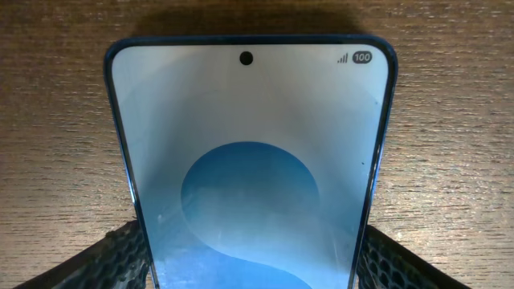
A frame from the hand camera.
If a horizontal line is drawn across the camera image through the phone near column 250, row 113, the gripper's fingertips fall below it.
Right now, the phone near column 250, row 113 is 4.9 cm from the gripper tips.
